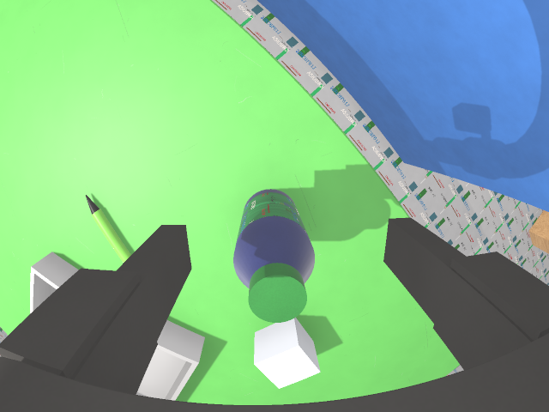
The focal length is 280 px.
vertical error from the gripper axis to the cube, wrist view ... Down: 16 cm
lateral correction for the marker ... Left
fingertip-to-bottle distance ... 2 cm
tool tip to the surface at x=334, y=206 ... 15 cm
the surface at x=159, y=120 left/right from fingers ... Left: 11 cm
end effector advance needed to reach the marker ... 13 cm
